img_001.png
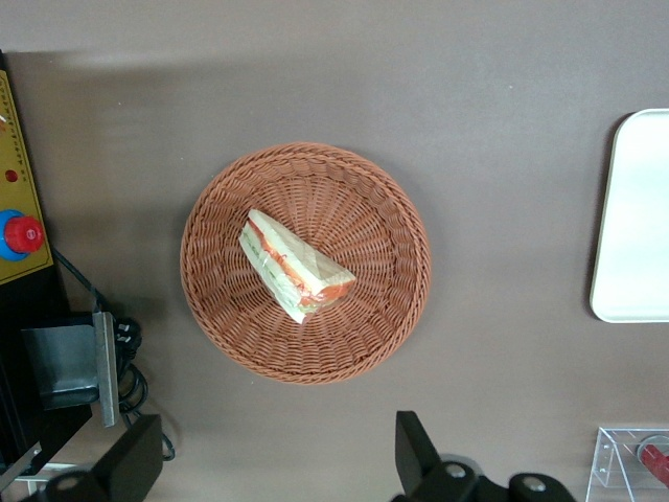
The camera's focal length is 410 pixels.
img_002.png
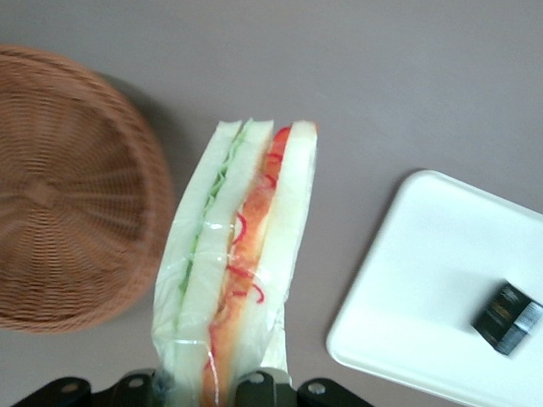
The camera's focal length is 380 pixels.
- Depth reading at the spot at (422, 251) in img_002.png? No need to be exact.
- approx. 46 cm
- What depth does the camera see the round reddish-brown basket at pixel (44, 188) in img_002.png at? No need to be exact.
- approx. 41 cm
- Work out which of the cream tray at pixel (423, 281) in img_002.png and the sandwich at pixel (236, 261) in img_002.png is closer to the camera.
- the sandwich
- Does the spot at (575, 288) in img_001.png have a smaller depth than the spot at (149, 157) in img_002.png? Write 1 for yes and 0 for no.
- 0
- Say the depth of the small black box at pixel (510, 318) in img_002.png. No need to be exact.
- approx. 44 cm
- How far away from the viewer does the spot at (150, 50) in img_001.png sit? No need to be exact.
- approx. 47 cm
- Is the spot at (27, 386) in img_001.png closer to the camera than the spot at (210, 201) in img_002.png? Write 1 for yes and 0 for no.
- 0
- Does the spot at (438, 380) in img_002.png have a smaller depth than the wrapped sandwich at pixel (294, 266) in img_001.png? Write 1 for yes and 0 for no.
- 0
